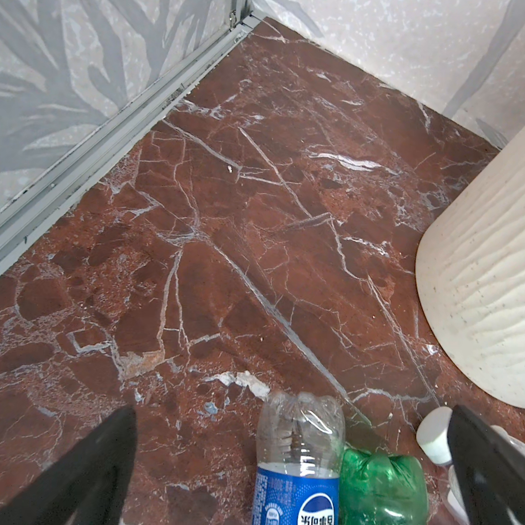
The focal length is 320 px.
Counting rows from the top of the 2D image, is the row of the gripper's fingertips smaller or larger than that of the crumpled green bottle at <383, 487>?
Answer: The row number is smaller for the gripper's fingertips.
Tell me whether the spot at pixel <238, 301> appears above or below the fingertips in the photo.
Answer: In the photo, the spot at pixel <238, 301> is above the fingertips.
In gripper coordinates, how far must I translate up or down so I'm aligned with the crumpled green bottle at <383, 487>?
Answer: Move the gripper 143 millimetres down.
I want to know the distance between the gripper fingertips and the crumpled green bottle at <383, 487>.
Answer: About 167 millimetres straight-line.
